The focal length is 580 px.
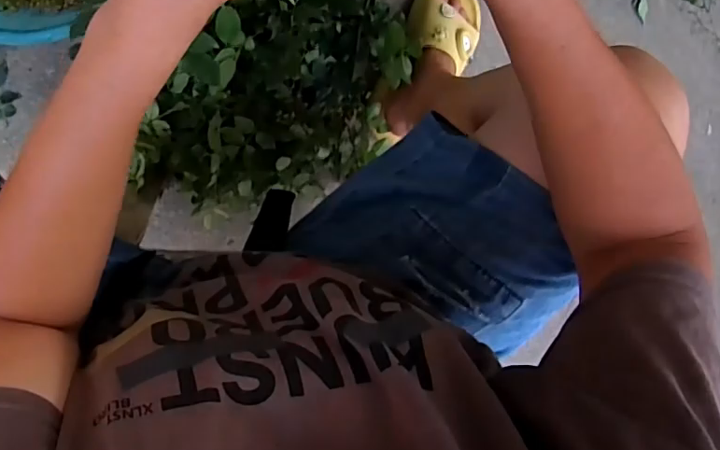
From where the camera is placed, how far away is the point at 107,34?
0.826ft

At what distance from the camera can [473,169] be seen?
0.443m

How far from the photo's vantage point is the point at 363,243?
488 mm

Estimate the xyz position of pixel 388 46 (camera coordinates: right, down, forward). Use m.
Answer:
(0.046, -0.233, 0.746)

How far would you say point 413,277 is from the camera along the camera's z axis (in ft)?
1.456

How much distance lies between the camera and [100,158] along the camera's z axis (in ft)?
0.928

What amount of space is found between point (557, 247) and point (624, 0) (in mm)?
685

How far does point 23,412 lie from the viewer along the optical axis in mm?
226

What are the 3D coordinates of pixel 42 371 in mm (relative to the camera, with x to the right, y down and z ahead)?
(-160, 80, 259)

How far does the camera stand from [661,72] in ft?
1.170

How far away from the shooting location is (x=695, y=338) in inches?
10.53

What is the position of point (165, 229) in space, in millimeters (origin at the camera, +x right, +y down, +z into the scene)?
(-298, 8, 853)

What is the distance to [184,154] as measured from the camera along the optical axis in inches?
28.91
